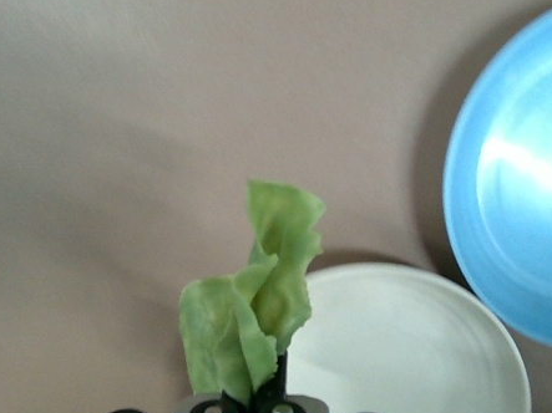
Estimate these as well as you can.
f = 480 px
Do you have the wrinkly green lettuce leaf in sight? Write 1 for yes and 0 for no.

1

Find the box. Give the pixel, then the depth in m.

I can't spot any box.

